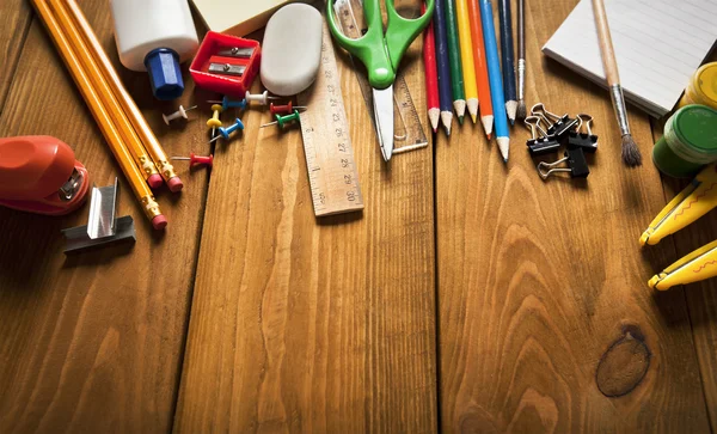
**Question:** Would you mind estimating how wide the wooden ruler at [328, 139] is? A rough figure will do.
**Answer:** Approx. 3 centimetres.

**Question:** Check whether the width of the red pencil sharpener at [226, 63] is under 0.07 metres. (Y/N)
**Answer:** Y.

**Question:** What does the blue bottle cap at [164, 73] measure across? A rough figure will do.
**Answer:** Approx. 2 centimetres.

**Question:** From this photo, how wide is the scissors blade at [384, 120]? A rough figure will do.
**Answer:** Approx. 1 centimetre.

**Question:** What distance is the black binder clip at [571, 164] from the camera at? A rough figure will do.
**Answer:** Approx. 49 centimetres.

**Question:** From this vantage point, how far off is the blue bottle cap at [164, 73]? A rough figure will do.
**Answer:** Approx. 51 centimetres.

